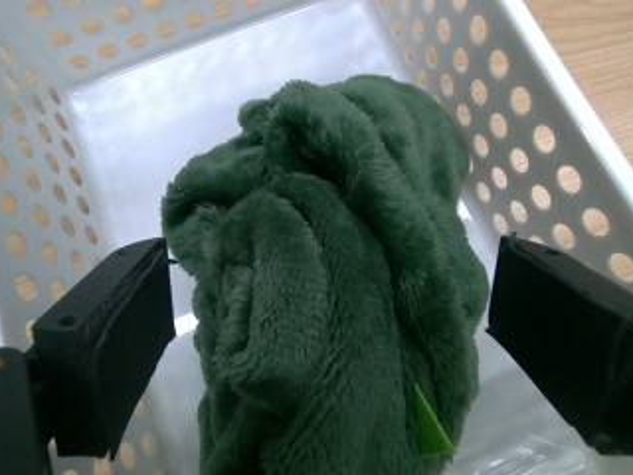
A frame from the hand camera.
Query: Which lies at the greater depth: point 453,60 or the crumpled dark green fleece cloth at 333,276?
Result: point 453,60
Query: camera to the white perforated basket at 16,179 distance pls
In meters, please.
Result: 0.135 m
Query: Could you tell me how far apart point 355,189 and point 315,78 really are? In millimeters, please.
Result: 116 mm
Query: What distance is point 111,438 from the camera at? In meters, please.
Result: 0.068 m
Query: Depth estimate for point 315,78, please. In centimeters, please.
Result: 20.3 cm
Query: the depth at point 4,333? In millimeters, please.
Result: 105 mm
